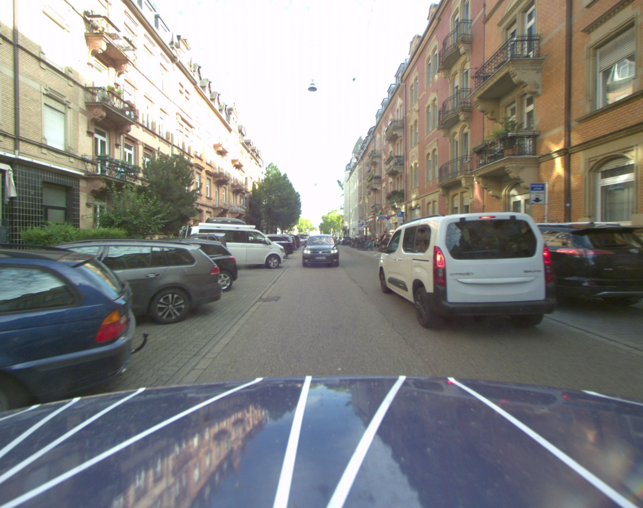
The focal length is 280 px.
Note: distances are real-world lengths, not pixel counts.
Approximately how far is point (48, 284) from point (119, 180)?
16.1 metres

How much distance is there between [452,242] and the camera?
4.08 meters

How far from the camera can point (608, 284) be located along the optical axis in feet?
16.6

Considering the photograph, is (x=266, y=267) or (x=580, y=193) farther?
(x=266, y=267)

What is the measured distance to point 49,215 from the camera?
469 inches

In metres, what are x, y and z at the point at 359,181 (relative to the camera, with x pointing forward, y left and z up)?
(52.29, -7.15, 13.89)

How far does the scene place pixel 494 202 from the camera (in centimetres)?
1284

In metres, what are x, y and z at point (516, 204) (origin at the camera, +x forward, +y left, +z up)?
(12.10, -8.25, 2.13)

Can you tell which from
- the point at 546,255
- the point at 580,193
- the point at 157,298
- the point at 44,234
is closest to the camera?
the point at 546,255

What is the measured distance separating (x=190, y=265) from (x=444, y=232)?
4439 millimetres

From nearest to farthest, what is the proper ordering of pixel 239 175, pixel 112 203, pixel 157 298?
pixel 157 298 → pixel 112 203 → pixel 239 175

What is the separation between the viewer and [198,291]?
5.09m

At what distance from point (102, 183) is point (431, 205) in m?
20.4

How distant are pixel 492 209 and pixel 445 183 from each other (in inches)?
137

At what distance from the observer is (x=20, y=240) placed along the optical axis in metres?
9.26

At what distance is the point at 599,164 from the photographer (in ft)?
27.2

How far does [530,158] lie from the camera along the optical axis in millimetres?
10881

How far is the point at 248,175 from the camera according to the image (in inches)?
1822

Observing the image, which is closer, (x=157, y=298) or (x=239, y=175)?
(x=157, y=298)

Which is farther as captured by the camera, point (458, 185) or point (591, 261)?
point (458, 185)

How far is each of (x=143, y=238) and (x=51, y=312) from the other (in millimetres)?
13194

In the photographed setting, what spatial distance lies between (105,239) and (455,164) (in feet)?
59.6

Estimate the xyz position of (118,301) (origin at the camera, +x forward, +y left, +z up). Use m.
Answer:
(2.91, 2.19, -0.50)
